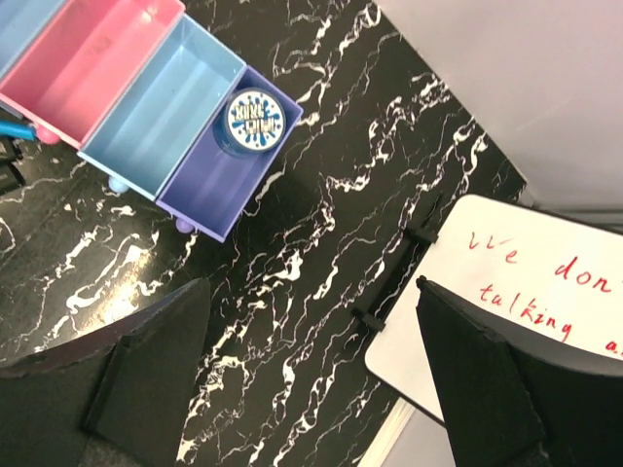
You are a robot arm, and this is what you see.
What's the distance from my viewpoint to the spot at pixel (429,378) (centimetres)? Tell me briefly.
I'd say 46.0 cm.
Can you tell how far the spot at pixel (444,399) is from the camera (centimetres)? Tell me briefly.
Around 11.8 cm.
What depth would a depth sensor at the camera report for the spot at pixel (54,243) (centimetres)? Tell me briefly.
Its depth is about 39.4 cm.
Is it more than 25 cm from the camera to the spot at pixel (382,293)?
Yes
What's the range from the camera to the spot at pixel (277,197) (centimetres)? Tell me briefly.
Looks like 48.2 cm.
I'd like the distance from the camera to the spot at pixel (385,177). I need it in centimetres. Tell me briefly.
53.8 cm from the camera.
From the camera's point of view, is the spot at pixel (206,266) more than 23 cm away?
Yes
